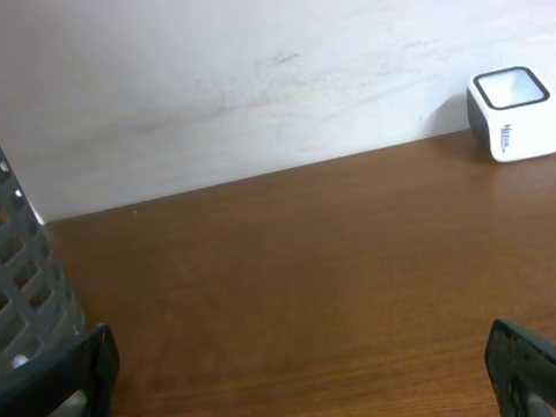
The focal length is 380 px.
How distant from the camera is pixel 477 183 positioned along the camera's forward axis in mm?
445

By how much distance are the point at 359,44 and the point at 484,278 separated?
37.9 cm

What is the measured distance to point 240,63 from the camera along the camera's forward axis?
56.9cm

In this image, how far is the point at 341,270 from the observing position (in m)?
0.380

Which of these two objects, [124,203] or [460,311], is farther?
[124,203]

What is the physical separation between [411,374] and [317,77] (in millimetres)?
445

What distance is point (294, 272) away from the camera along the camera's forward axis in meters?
0.399

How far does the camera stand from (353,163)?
0.585m

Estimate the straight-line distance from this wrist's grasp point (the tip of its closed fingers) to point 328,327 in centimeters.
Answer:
23.9

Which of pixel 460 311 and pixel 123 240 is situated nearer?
pixel 460 311

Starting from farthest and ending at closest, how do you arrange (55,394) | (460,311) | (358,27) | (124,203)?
(124,203), (358,27), (460,311), (55,394)

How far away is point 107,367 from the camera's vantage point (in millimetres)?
93

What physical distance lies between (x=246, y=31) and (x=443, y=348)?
0.483 metres

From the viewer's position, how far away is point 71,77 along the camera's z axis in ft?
1.994

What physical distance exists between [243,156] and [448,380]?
0.480 m

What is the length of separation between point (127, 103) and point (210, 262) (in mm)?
324

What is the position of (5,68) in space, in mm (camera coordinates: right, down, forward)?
(-422, -217, 611)

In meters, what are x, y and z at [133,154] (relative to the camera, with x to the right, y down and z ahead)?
(-0.246, -0.092, 0.664)

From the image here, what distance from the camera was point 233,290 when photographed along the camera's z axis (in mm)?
403

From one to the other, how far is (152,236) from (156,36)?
0.965 ft

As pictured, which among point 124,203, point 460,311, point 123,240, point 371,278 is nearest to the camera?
point 460,311

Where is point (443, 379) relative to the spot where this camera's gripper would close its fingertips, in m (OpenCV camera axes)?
(0.108, 0.084, 0.155)

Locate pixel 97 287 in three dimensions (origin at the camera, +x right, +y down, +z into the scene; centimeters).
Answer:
(-22.3, 9.9, 48.3)

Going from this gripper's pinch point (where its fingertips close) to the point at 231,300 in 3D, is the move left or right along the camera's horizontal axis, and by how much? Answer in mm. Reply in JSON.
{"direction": "left", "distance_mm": 53}

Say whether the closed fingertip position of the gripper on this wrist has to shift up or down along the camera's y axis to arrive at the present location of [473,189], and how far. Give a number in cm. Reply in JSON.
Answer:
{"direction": "up", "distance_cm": 5.7}

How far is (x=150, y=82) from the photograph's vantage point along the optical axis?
23.61 inches
